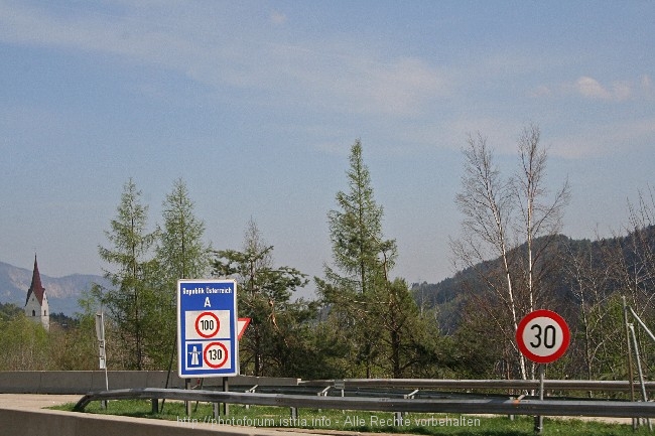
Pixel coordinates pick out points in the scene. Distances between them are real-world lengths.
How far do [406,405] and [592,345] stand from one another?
106ft

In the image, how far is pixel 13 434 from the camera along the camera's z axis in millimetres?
17625

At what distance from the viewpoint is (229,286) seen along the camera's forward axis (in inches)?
681

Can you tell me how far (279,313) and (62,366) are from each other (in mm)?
28716

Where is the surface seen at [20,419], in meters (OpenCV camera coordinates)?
(-5.47, 3.59, 17.39)

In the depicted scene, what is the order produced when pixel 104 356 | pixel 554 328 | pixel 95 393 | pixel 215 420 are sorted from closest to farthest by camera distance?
1. pixel 554 328
2. pixel 215 420
3. pixel 95 393
4. pixel 104 356

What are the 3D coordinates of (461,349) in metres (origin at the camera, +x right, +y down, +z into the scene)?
(5.95, 5.89, 43.53)

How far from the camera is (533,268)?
4022cm

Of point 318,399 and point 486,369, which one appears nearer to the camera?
point 318,399

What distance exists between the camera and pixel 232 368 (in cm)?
1722

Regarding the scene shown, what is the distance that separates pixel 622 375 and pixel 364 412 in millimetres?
16035

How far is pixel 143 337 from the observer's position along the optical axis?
221 ft

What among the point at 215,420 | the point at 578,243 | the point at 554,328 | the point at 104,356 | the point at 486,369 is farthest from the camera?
the point at 578,243

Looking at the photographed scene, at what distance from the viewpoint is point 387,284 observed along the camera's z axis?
45.4 metres

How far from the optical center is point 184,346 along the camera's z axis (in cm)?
1703

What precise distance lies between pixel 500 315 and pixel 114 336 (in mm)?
35150

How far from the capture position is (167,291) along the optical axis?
6862 centimetres

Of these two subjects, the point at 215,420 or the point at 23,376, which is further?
the point at 23,376

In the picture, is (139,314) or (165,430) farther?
(139,314)

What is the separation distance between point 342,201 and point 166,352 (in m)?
16.2

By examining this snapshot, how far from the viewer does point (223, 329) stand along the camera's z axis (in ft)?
56.7

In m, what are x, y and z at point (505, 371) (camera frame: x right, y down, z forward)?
(7.87, 6.78, 43.19)

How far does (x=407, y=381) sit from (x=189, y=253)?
1856 inches
